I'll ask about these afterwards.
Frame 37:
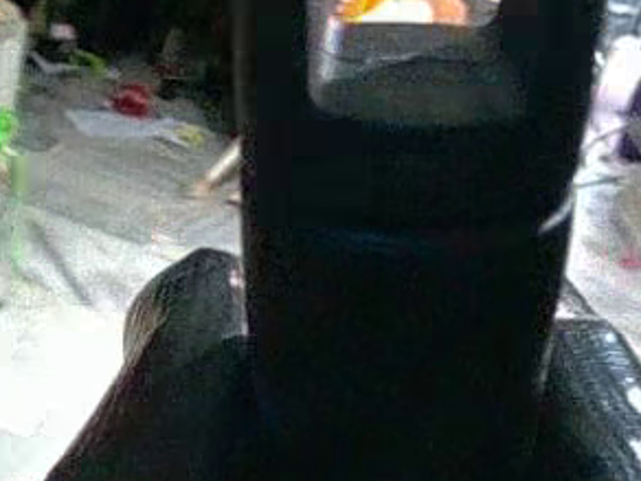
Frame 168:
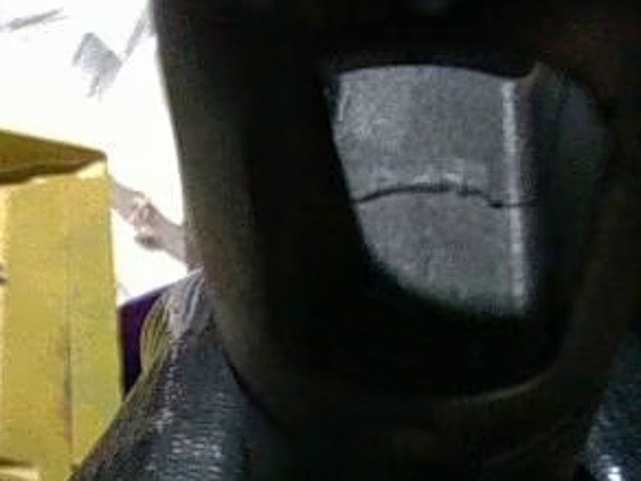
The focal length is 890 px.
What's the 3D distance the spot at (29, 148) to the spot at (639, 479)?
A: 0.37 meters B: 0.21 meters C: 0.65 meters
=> C: 0.65 meters
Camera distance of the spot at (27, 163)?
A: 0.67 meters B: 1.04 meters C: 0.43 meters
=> A: 0.67 meters
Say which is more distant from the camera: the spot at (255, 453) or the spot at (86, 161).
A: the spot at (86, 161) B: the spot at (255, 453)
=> A: the spot at (86, 161)
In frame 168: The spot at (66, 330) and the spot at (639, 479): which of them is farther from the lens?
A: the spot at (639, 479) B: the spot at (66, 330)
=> B: the spot at (66, 330)
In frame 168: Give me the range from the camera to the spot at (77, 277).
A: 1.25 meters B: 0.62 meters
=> B: 0.62 meters
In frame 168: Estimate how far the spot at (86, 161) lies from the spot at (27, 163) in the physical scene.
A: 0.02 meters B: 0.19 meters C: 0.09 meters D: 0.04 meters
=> D: 0.04 meters
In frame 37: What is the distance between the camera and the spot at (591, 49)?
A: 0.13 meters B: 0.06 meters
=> B: 0.06 meters
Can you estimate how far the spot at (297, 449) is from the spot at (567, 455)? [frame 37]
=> 0.02 meters
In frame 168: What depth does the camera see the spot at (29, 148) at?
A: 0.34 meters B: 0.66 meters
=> B: 0.66 meters
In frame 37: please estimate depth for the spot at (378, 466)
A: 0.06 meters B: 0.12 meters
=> A: 0.06 meters
